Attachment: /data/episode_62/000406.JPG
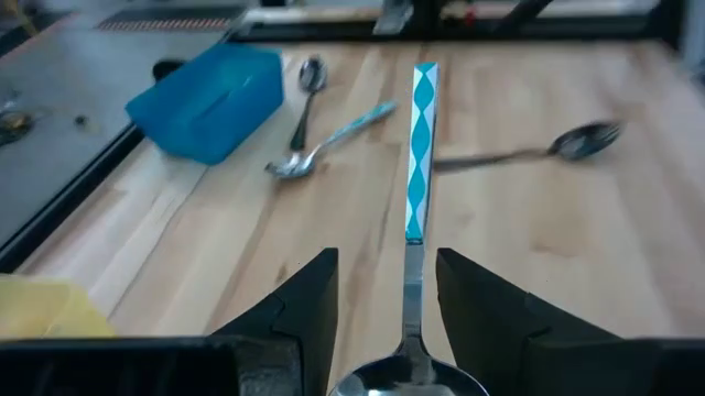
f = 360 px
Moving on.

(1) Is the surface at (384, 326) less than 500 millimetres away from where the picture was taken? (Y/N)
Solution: Y
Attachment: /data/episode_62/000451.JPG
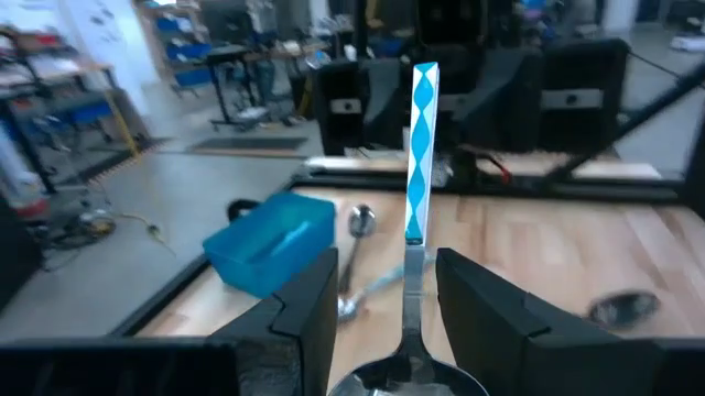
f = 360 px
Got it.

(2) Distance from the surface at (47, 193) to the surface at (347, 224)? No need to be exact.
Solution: 3337 millimetres
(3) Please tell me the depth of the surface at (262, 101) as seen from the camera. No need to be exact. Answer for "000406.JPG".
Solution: 480 millimetres
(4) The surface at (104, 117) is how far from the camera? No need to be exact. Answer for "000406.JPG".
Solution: 2200 millimetres
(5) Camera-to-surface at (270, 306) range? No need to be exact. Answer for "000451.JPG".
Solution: 68 millimetres
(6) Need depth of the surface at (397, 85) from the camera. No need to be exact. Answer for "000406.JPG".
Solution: 526 millimetres
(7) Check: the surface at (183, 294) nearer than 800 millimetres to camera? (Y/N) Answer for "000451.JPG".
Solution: Y
